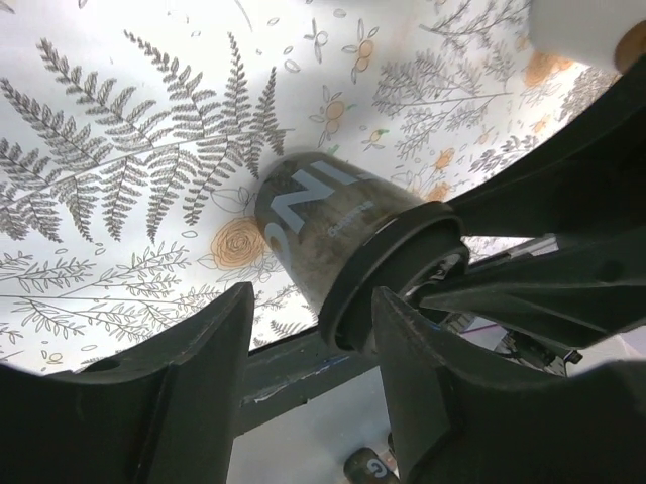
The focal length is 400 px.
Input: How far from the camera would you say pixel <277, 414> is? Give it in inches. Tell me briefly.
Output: 16.7 in, roughly.
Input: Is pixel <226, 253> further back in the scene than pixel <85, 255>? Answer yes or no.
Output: yes
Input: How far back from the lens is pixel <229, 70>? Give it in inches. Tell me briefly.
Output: I'd estimate 7.2 in.
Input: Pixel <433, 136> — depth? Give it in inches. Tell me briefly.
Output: It's roughly 11.8 in from the lens.
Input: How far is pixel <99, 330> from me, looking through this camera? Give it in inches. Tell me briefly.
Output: I'd say 8.9 in.
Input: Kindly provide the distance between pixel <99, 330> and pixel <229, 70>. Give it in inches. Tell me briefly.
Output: Straight line: 6.4 in.
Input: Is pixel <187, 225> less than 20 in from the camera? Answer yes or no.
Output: yes
